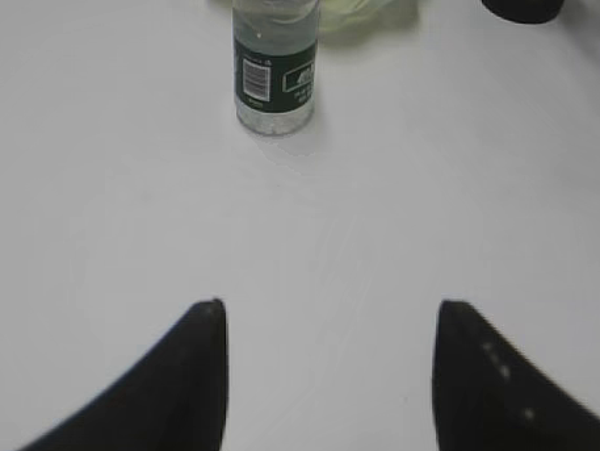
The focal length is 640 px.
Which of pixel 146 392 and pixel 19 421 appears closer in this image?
pixel 146 392

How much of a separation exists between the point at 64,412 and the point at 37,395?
18mm

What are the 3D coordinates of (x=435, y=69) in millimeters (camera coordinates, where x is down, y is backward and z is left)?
(-129, -525, -112)

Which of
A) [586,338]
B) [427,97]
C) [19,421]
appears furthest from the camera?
[427,97]

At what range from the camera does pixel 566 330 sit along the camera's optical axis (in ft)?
1.242

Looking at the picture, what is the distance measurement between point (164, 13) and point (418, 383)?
379 mm

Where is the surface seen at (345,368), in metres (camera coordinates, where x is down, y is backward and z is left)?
(0.077, -0.358, -0.025)

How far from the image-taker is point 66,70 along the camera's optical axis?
49.9cm

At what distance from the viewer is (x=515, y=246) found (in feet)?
1.358

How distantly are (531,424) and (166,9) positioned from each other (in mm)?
542

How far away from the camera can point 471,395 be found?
0.315 feet

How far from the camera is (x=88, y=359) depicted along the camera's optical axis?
35.5 centimetres

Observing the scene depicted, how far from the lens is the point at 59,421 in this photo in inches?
13.18

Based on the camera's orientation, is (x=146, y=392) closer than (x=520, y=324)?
Yes

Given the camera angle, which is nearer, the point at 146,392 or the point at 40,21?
the point at 146,392

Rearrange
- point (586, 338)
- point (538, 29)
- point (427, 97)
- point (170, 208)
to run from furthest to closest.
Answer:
point (538, 29) > point (427, 97) > point (170, 208) > point (586, 338)

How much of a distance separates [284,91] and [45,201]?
0.168 metres

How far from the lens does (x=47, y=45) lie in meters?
0.516

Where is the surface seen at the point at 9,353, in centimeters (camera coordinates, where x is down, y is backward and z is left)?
(6.7, -35.5, 15.4)

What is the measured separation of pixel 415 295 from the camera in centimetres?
38.8

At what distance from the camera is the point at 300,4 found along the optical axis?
38.2 centimetres

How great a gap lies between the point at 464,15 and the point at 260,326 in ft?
1.204

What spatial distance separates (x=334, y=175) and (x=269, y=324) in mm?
122
